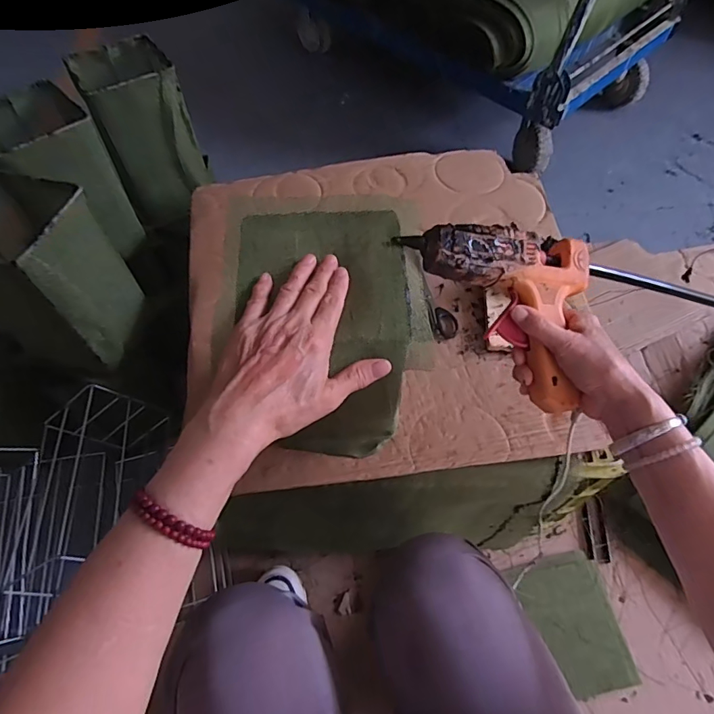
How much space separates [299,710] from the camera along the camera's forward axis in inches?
13.75

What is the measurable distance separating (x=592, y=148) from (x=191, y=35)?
60.07 inches

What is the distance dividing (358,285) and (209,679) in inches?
12.50

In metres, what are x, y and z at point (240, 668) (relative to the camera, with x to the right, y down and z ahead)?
(-0.085, 0.226, 0.345)

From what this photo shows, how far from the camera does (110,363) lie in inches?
28.29

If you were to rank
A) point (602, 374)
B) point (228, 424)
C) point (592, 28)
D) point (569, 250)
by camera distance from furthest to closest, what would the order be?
point (592, 28)
point (569, 250)
point (602, 374)
point (228, 424)

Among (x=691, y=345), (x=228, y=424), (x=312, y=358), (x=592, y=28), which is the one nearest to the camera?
(x=228, y=424)

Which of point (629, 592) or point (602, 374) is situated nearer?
point (602, 374)

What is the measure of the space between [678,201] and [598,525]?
0.964 meters

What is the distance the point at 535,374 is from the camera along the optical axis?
0.429 m

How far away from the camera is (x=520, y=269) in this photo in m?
0.422

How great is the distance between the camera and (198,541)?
292 millimetres

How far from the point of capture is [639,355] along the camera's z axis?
1043 mm

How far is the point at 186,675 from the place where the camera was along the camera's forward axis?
35.4cm

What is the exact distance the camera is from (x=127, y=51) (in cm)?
81.3

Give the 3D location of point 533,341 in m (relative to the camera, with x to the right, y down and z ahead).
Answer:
(0.159, -0.014, 0.427)

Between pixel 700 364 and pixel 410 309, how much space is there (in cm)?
89.0

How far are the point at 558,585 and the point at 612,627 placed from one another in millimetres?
92

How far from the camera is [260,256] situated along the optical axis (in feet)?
1.351

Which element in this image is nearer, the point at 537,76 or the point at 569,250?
the point at 569,250

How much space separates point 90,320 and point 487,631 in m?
0.607

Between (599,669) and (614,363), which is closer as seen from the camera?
(614,363)

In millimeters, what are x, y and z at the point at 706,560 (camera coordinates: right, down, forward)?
(257, 149, 350)
